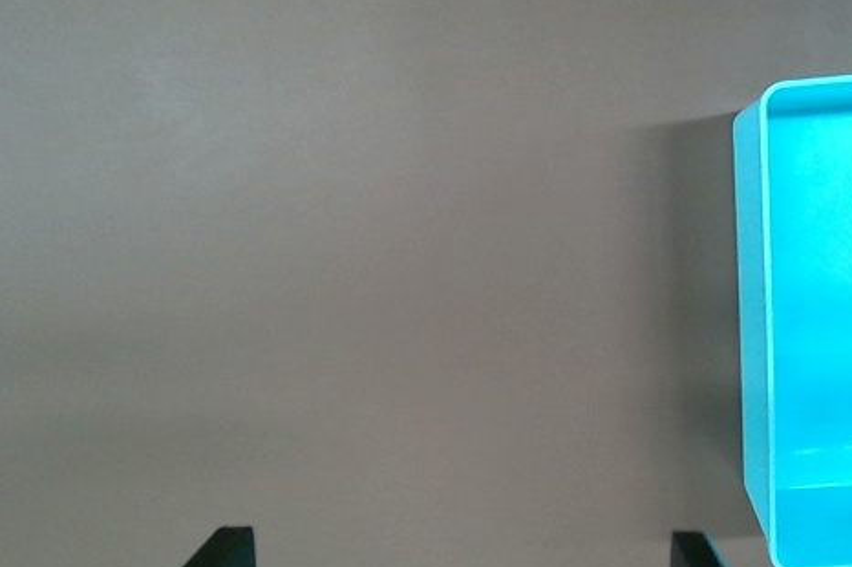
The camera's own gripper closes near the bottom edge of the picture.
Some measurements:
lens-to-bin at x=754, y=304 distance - 46.6 centimetres.
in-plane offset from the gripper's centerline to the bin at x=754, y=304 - Right 17.0 centimetres / up 1.4 centimetres.
